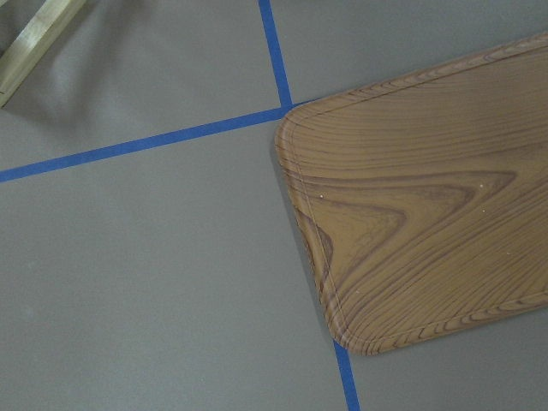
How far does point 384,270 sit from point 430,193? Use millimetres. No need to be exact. 74 millimetres
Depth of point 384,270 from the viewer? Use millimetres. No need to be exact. 329 millimetres
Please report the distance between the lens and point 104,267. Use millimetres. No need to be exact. 352 millimetres
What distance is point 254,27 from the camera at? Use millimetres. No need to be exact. 356 millimetres
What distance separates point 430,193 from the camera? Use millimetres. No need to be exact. 330 millimetres
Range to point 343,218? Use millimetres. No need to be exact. 332 millimetres
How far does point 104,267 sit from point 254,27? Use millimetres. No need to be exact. 252 millimetres
